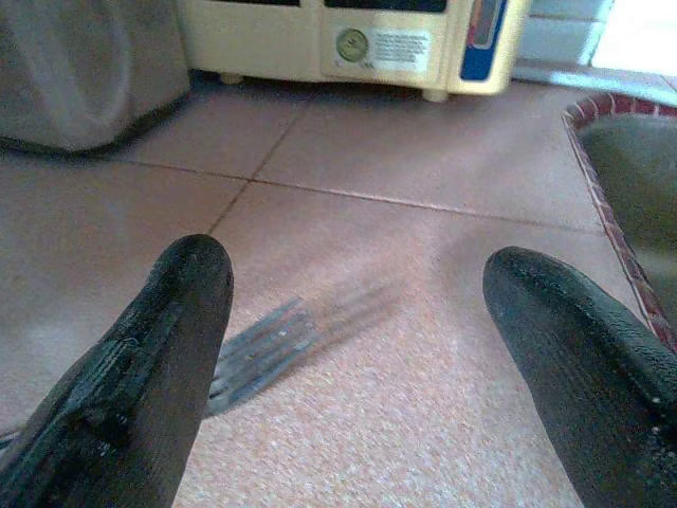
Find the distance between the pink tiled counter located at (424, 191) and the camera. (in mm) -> 224
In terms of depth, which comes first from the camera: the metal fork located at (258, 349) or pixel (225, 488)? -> pixel (225, 488)
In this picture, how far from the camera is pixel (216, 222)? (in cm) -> 20.2
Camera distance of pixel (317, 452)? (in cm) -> 12.3
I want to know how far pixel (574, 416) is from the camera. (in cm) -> 7.1
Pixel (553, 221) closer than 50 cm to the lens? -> Yes
